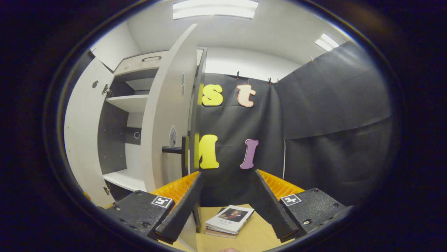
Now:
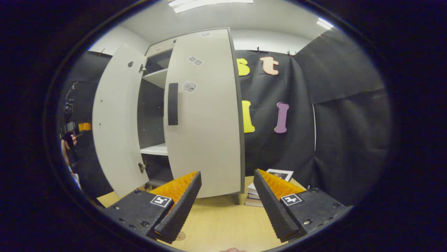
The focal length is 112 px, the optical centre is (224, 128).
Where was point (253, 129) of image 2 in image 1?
[217, 165]
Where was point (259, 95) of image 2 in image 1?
[228, 129]
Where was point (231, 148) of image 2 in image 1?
hidden
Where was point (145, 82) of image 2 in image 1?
[107, 105]
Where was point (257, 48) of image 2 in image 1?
[237, 73]
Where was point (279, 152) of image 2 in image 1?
[243, 188]
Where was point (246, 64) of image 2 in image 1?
[220, 92]
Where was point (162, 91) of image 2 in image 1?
[126, 115]
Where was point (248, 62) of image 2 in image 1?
[223, 90]
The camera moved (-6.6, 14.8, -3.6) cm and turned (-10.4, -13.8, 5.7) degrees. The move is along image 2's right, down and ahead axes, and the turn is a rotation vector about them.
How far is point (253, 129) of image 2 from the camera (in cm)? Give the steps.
Match in image 1: (217, 165)
Lens distortion: too large to triangulate
Estimated depth ≈ 83.5 cm
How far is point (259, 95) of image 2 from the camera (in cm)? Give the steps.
Match in image 1: (228, 129)
Lens distortion: too large to triangulate
Estimated depth ≈ 82.6 cm
